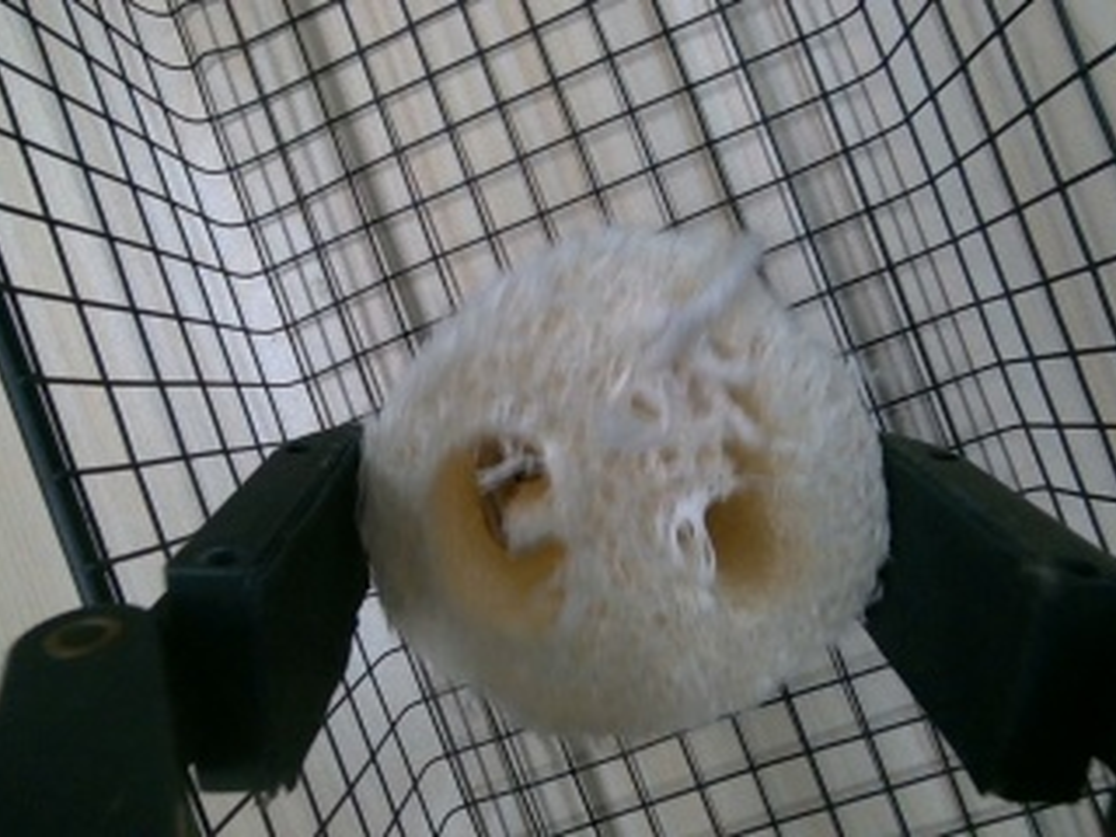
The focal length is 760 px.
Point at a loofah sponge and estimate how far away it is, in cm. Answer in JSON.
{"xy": [622, 524], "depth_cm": 8.0}
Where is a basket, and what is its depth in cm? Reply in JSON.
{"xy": [242, 176], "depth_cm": 17.8}
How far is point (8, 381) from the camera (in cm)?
9.8
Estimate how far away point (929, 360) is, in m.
0.160
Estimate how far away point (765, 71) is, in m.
0.162
